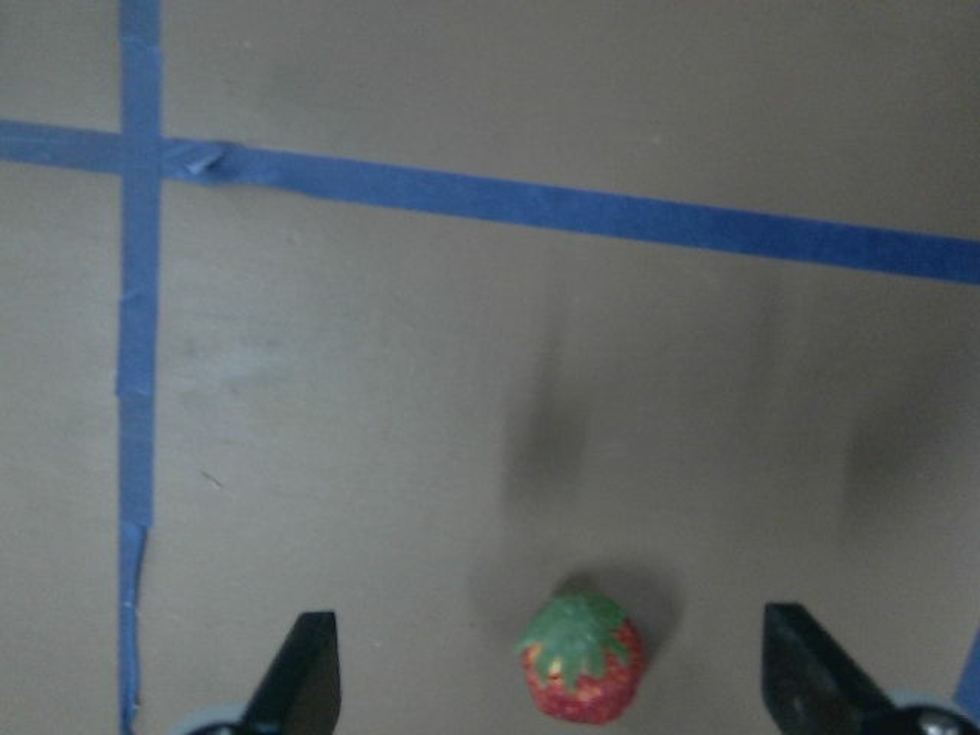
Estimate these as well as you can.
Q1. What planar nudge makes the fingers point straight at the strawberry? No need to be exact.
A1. 1 cm right and 1 cm down.

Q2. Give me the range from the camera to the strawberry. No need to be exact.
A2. 17 cm.

